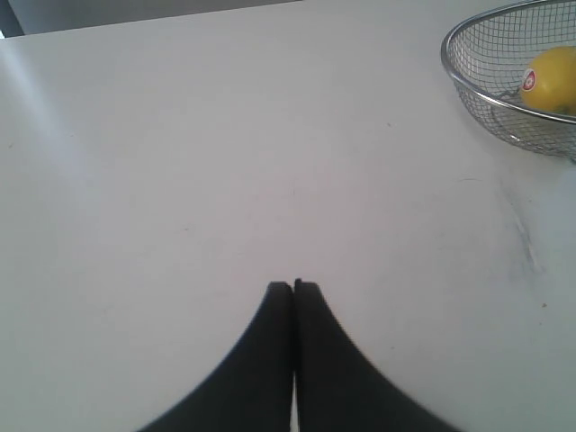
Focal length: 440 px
Seen from the camera, pixel x=460, y=159 lies at a depth of thirty-six centimetres.
The camera is separated from pixel x=304, y=171 by thirty-seven centimetres.
distance from pixel x=409, y=65 to pixel x=335, y=314 is roughly thirty-three centimetres
Compared with pixel x=335, y=314, pixel x=409, y=65 is farther from the lens by twenty-three centimetres.
The distance between the camera and pixel x=100, y=128 comes out to forty-five centimetres.
